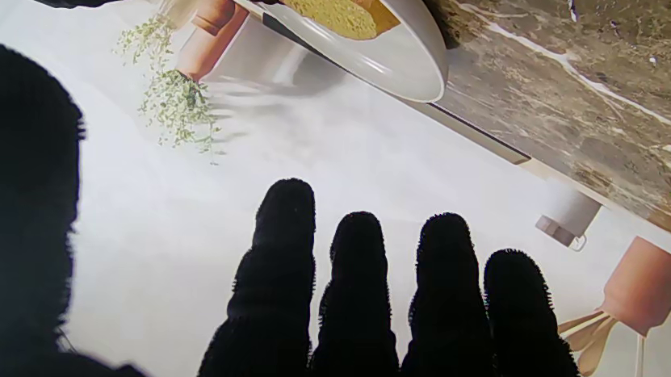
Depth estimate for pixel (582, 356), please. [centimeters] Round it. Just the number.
56

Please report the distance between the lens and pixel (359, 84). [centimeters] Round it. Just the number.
70

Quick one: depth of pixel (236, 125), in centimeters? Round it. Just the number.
74

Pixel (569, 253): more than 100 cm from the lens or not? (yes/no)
no

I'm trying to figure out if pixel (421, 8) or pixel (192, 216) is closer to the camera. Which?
pixel (421, 8)

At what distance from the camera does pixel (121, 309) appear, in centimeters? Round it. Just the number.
72

